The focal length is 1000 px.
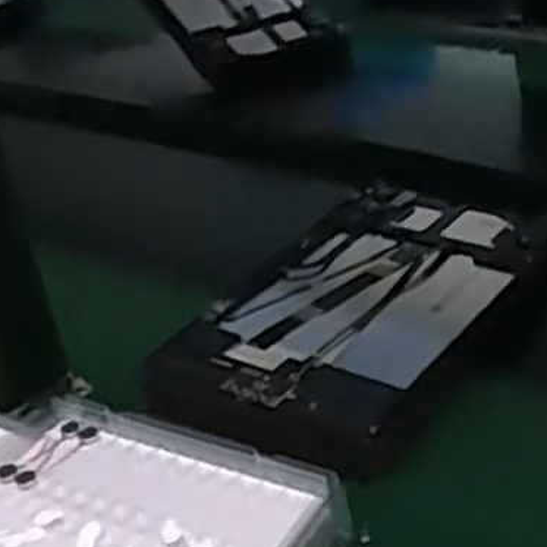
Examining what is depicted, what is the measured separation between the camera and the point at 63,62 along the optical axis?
4.630 feet

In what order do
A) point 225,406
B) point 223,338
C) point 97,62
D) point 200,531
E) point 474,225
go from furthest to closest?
point 97,62, point 474,225, point 223,338, point 225,406, point 200,531

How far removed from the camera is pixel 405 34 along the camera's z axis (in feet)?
3.70

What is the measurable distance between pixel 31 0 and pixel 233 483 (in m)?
1.10

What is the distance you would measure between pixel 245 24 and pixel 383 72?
215 millimetres

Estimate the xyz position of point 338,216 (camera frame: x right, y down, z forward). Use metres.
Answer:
(0.044, -0.038, 0.675)

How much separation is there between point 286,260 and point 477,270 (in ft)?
0.39

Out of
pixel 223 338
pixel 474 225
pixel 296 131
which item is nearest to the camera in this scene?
pixel 223 338

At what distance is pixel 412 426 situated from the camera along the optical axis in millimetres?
480

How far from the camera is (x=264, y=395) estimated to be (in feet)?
1.67

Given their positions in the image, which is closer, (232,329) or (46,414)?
(46,414)

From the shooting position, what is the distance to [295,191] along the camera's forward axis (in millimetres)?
1009

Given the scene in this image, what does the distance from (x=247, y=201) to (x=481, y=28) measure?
34.6 centimetres

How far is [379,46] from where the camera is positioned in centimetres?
112.3

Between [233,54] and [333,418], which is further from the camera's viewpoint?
[233,54]

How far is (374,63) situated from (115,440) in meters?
0.78

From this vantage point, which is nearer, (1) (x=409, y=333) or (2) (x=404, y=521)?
(2) (x=404, y=521)

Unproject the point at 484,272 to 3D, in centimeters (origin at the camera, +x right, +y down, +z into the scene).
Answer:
(12.4, -0.1, 57.9)

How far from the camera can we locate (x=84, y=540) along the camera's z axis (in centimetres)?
41.4

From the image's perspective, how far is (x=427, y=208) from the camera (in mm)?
669

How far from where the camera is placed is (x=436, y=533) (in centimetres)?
43.0

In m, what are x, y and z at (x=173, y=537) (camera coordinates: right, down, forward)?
(-0.041, 0.108, 0.405)

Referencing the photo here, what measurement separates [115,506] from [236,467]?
0.178ft
